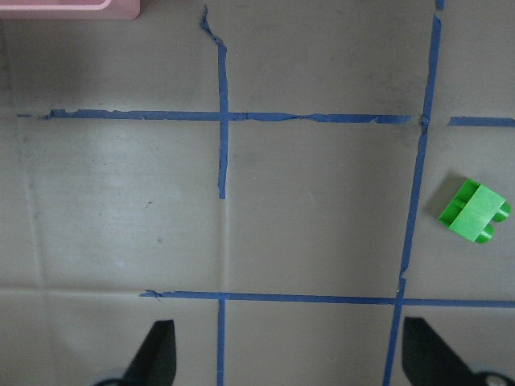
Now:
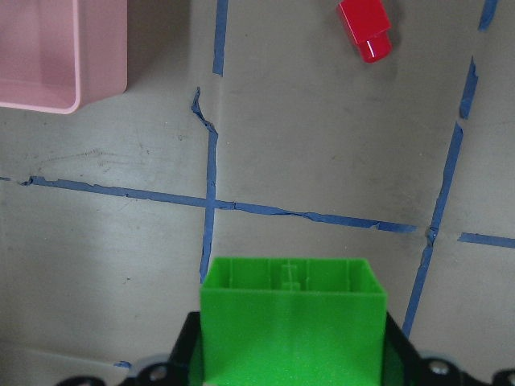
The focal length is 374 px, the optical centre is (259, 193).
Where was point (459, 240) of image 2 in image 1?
[448, 124]
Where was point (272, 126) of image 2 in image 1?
[274, 34]
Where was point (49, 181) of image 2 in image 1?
[69, 112]
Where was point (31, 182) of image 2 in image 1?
[52, 115]
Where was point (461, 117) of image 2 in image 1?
[438, 8]
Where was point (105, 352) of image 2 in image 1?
[131, 284]
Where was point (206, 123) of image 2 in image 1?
[215, 38]
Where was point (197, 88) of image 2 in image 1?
[205, 5]
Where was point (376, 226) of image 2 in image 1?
[376, 120]
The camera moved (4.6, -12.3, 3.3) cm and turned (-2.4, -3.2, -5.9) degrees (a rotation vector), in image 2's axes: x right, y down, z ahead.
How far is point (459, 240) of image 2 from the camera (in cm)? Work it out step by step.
Same point in image 1: (448, 124)
Lens distortion: small
Without the rotation = (448, 124) rotated by (2.4, 3.2, 5.9) degrees = (484, 127)
Disparity in y = 127 - 240 = -113 px
Pixels from centre = 127 - 193 = -66 px
Depth = (focal length · move down - pixels from centre · move ahead) / disparity = (374 · (-12.3) - (-66) · 3.3) / (-113) = (-4600.2 - (-217.8)) / (-113) = -4382.4 / (-113) = 38.8 cm
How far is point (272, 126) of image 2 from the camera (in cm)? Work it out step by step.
Same point in image 1: (274, 34)
Lens distortion: small
Without the rotation = (274, 34) rotated by (2.4, 3.2, 5.9) degrees = (313, 18)
Disparity in y = 18 - 126 = -108 px
Pixels from centre = 18 - 193 = -175 px
Depth = (focal length · move down - pixels from centre · move ahead) / disparity = (374 · (-12.3) - (-175) · 3.3) / (-108) = (-4600.2 - (-577.5)) / (-108) = -4022.7 / (-108) = 37.2 cm
